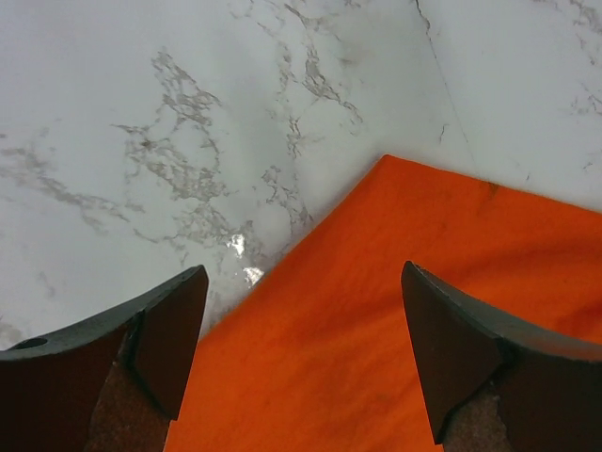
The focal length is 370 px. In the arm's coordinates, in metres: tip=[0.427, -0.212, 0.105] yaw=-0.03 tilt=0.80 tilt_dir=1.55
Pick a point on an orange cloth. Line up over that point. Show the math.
Orange cloth: pixel (308, 369)
Going straight down, the gripper lands at: (304, 247)
Error right in the picture ≈ 0.001 m
Error up in the picture ≈ -0.082 m
Picture right, in the arm's axes = (cos(yaw), sin(yaw)) = (cos(-0.03), sin(-0.03)) = (1.000, -0.030)
Picture up, in the arm's axes = (-sin(yaw), cos(yaw)) = (0.030, 1.000)
Move = error right * picture right + error up * picture up = 0.001 * (1.000, -0.030) + (-0.082) * (0.030, 1.000) = (-0.001, -0.082) m
Goal = tip + move = (0.427, -0.212) + (-0.001, -0.082) = (0.426, -0.294) m
Distance to move = sqrt((-0.001)^2 + (-0.082)^2) = 0.082 m
Lined up before moving (within 0.02 m)? 0.082 >= 0.02, so no
